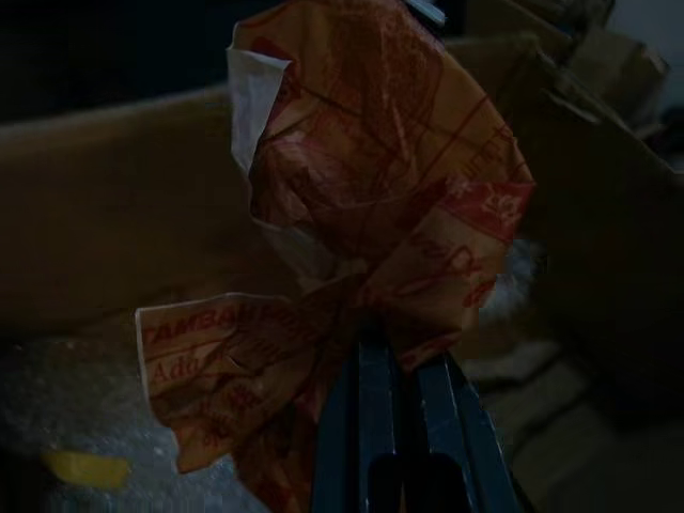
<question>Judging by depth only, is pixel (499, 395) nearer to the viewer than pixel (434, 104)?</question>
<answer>No.</answer>
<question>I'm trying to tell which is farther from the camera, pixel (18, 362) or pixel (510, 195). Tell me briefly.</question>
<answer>Farther: pixel (18, 362)</answer>
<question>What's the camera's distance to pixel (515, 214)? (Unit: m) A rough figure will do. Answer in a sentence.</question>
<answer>The camera is 0.08 m from pixel (515, 214).</answer>
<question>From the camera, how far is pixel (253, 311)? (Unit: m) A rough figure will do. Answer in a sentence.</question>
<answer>It's 0.12 m away.</answer>
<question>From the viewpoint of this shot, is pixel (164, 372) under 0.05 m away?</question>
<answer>No.</answer>
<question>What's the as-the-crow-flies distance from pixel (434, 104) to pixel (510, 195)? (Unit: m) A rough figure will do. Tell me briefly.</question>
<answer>Approximately 0.03 m.</answer>
